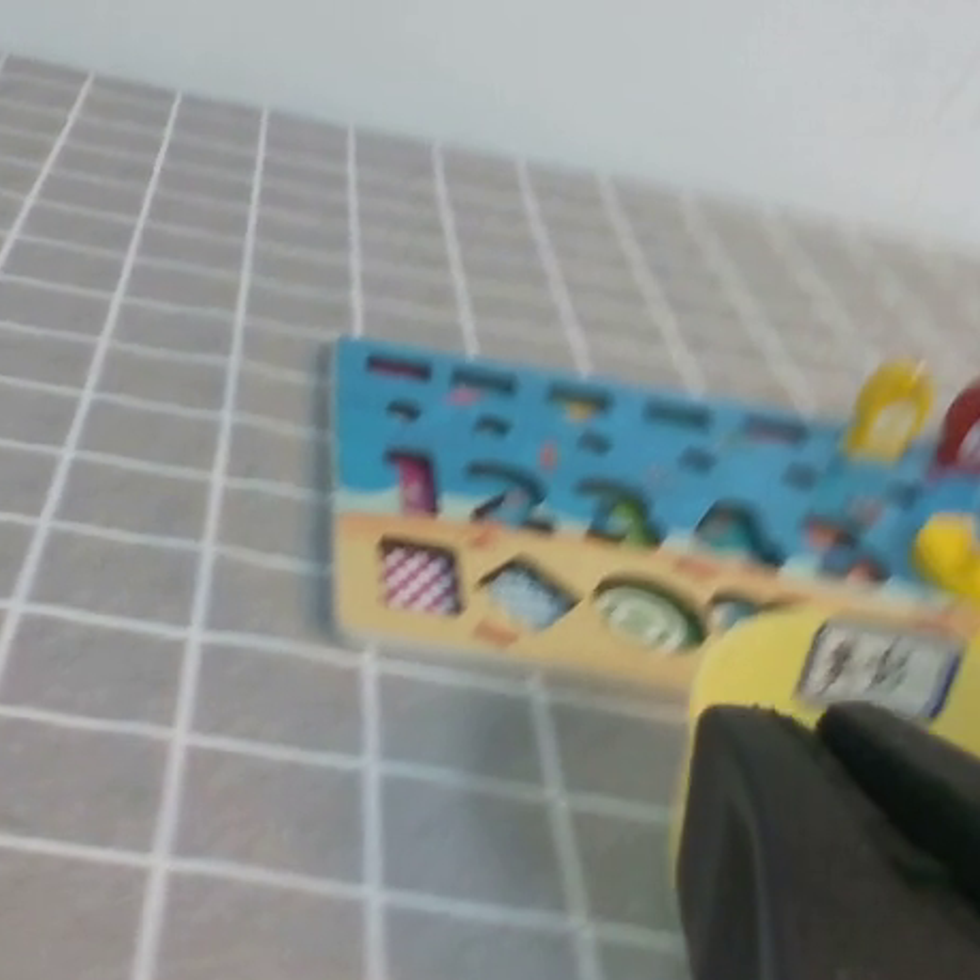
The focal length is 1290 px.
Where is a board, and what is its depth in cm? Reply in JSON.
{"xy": [549, 517], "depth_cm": 40.5}
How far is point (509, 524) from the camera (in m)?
0.400
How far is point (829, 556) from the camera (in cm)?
41.5
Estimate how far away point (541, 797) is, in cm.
31.3
